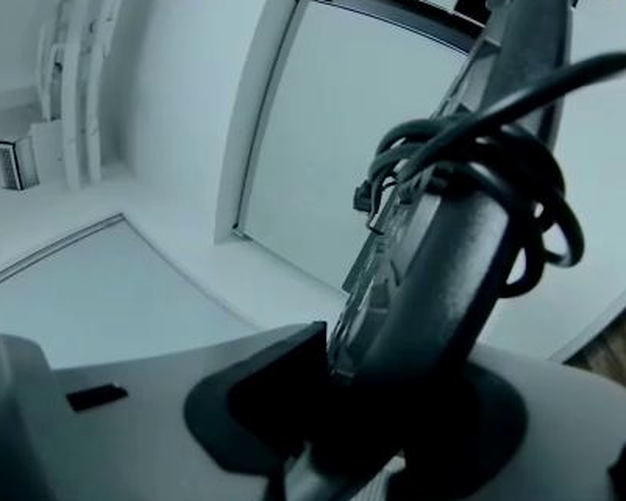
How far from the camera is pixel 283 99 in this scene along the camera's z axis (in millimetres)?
932

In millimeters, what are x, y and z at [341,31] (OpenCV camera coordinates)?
(76, -847, 680)

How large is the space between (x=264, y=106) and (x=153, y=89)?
2.665ft

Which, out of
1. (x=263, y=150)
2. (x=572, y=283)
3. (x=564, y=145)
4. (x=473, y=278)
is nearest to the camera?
(x=473, y=278)

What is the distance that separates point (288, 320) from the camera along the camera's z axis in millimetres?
1156

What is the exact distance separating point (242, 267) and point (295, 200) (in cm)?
48.3

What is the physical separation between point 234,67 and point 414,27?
2.479ft

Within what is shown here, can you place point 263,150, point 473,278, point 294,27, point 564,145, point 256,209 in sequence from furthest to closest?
1. point 256,209
2. point 263,150
3. point 294,27
4. point 564,145
5. point 473,278

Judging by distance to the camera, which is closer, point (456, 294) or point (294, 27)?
point (456, 294)

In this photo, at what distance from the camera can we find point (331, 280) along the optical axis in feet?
4.239

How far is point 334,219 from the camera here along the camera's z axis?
43.29 inches

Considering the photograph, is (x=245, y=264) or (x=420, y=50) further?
(x=245, y=264)

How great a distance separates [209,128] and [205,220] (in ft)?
1.721

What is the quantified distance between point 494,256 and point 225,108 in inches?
45.53

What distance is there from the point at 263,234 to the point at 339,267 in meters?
0.484

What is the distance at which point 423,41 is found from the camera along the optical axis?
0.569 meters

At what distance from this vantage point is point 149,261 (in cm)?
119.6

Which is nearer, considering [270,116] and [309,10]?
[309,10]

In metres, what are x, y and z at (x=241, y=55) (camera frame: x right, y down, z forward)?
(-0.331, -0.777, 0.768)

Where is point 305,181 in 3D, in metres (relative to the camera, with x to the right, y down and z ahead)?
(-0.042, -0.320, 1.079)

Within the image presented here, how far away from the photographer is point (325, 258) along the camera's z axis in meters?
1.238

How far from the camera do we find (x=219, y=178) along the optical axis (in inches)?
44.26

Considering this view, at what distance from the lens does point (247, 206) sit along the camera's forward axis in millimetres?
1335
